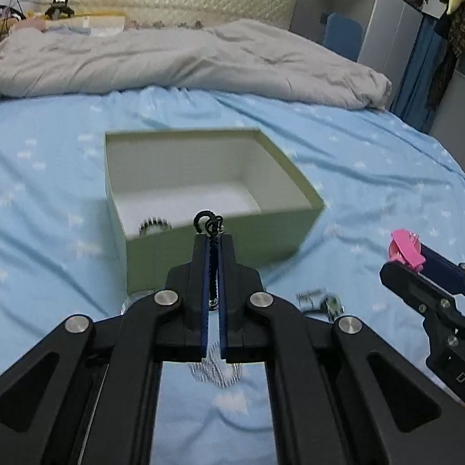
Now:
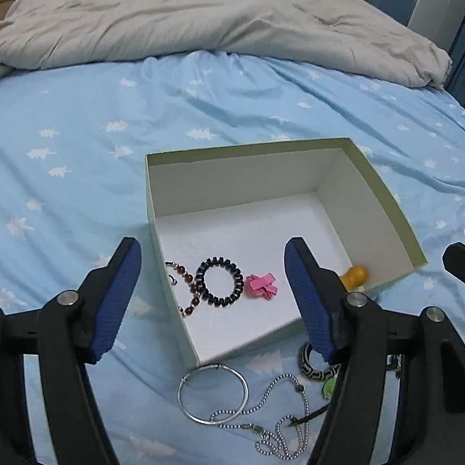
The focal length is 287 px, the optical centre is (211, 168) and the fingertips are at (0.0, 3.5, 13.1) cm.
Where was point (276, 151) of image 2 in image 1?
[203, 139]
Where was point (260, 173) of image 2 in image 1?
[190, 157]
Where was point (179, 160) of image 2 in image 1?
[128, 141]
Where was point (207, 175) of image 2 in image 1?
[148, 155]
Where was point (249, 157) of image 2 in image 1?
[181, 142]
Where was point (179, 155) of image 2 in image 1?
[127, 136]
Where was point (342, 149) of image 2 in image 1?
[256, 140]
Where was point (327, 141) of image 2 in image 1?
[241, 132]
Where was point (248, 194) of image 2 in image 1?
[183, 176]
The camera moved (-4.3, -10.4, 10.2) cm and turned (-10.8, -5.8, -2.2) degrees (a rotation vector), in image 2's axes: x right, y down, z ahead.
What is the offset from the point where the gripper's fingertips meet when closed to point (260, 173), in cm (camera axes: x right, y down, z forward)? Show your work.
Match in image 1: (190, 157)
Lens distortion: small
Without the rotation = (190, 157) rotated by (10.8, 5.8, 2.2) degrees = (221, 102)
Disparity in y = 102 - 173 = -71 px
Pixels from centre = 102 - 168 = -66 px
Depth = (focal length × move down - pixels from centre × move ahead) / disparity = (287 × (-10.4) - (-66) × 10.2) / (-71) = (-2984.8 - (-673.2)) / (-71) = -2311.6 / (-71) = 32.6 cm
Right of the camera = (x - centre x) × depth / focal length = (260 - 211) × 32.6 / 287 = 5.6 cm
Down from the camera = (y - centre y) × depth / focal length = (173 - 168) × 32.6 / 287 = 0.6 cm
From the fingertips = (right, down, depth) - fingertips = (5.6, 0.6, 32.6) - (0.0, 3.5, 13.1) = (5.6, -2.9, 19.5) cm
Between the fingers? no
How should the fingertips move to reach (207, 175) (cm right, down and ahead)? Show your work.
Match in image 1: (148, 155)
Lens distortion: small
Without the rotation = (148, 155) rotated by (10.8, 5.8, 2.2) degrees = (178, 98)
Disparity in y = 98 - 175 = -77 px
Pixels from centre = 98 - 168 = -70 px
Depth = (focal length × move down - pixels from centre × move ahead) / disparity = (287 × (-10.4) - (-70) × 10.2) / (-77) = (-2984.8 - (-714)) / (-77) = -2270.8 / (-77) = 29.5 cm
Right of the camera = (x - centre x) × depth / focal length = (207 - 211) × 29.5 / 287 = -0.4 cm
Down from the camera = (y - centre y) × depth / focal length = (175 - 168) × 29.5 / 287 = 0.7 cm
From the fingertips = (right, down, depth) - fingertips = (-0.4, 0.7, 29.5) - (0.0, 3.5, 13.1) = (-0.4, -2.8, 16.4) cm
Between the fingers? no
